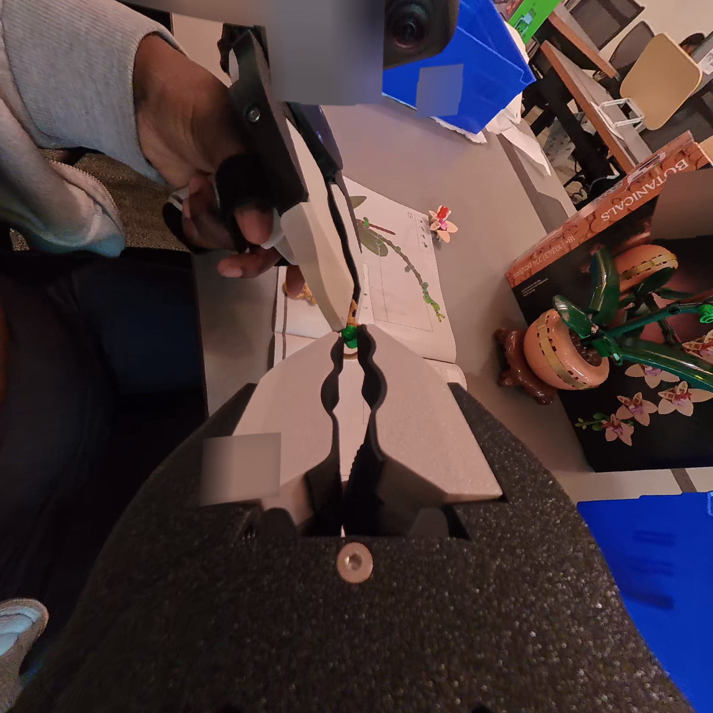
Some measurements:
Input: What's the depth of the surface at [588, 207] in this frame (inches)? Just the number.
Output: 13.7
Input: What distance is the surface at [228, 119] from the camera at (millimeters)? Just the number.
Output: 139
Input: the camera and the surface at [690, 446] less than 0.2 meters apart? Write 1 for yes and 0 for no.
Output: 0
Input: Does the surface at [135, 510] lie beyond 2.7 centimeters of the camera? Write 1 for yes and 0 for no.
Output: 1
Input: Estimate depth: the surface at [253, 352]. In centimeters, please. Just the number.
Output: 20.7
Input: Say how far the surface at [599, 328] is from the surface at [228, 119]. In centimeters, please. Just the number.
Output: 33.1
